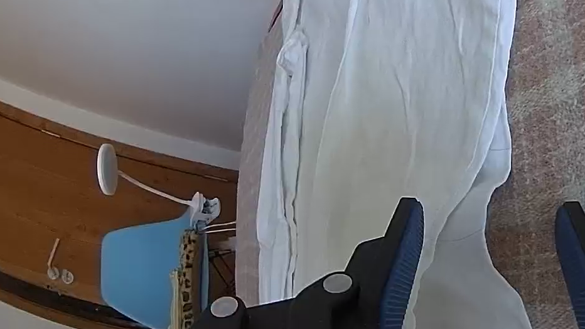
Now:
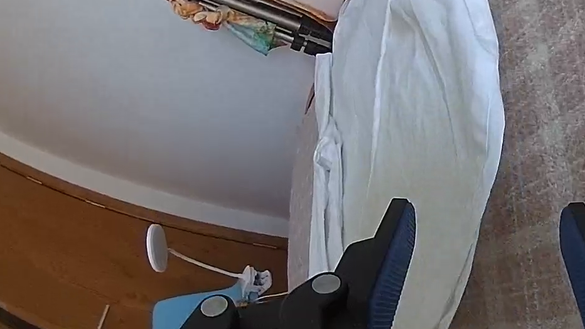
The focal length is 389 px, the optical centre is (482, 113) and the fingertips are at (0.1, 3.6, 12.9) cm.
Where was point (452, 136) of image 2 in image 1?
[449, 6]
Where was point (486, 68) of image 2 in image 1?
out of view
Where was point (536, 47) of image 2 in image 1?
out of view
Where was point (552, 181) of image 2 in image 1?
[550, 43]
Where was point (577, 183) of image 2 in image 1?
[579, 42]
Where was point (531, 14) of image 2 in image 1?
out of view
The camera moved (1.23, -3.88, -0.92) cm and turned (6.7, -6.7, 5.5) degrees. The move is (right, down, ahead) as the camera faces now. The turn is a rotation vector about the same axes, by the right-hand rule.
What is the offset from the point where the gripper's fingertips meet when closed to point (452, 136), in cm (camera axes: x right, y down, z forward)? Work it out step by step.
In image 1: (449, 6)
Lens distortion: small
Corrected for the turn = (449, 6) rotated by (-6.7, 6.7, -5.5) degrees = (487, 55)
Parallax in y = 55 - 136 = -81 px
Pixels from centre = 55 - 113 = -58 px
Depth = (focal length * move down - pixels from centre * move ahead) / parallax = (389 * (-3.88) - (-58) * (-0.92)) / (-81) = (-1509.32 - 53.36) / (-81) = -1562.68 / (-81) = 19.3 cm
Right of the camera = (x - centre x) * depth / focal length = (452 - 482) * 19.3 / 389 = -1.5 cm
Down from the camera = (y - centre y) * depth / focal length = (136 - 113) * 19.3 / 389 = 1.1 cm
From the fingertips = (right, down, depth) - fingertips = (-1.5, 1.1, 19.3) - (0.1, 3.6, 12.9) = (-1.6, -2.5, 6.4) cm
Between the fingers? no
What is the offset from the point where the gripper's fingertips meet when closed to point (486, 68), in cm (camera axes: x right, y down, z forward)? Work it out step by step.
In image 1: out of view, so can't triangulate
Depth by eye ≈ 18.2 cm
Right of the camera = (x - centre x) * depth / focal length = (486 - 482) * 18.2 / 389 = 0.2 cm
Down from the camera = (y - centre y) * depth / focal length = (68 - 113) * 18.2 / 389 = -2.1 cm
From the fingertips = (right, down, depth) - fingertips = (0.2, -2.1, 18.2) - (0.1, 3.6, 12.9) = (0.1, -5.7, 5.3) cm
Between the fingers? no
